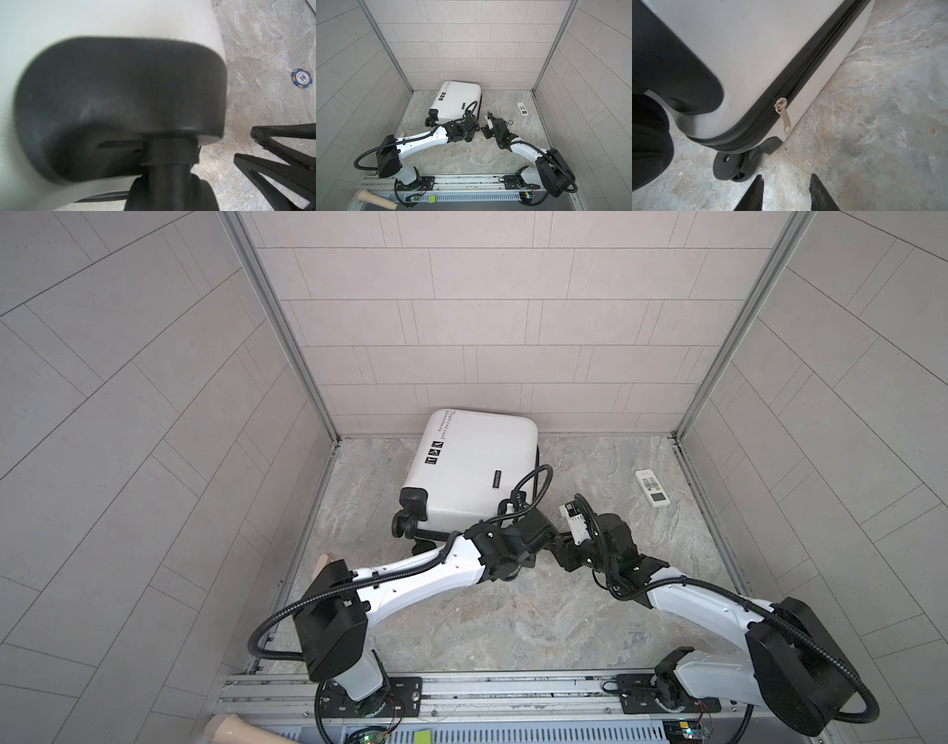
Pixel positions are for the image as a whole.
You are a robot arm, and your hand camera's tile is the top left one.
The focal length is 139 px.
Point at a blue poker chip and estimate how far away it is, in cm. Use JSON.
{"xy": [302, 78], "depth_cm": 28.7}
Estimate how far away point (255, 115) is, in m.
0.268
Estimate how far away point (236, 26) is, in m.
0.312
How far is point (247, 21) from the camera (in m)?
0.315
